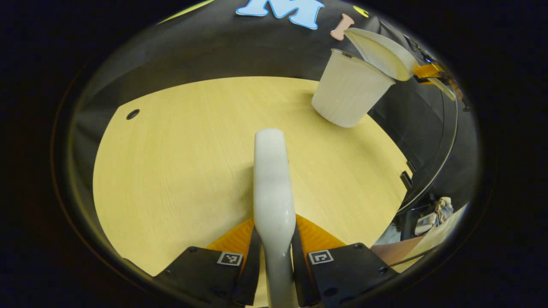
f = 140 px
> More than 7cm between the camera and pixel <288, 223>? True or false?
true
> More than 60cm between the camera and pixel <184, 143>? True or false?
false
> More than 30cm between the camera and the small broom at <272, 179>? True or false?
false
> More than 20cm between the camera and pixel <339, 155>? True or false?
true
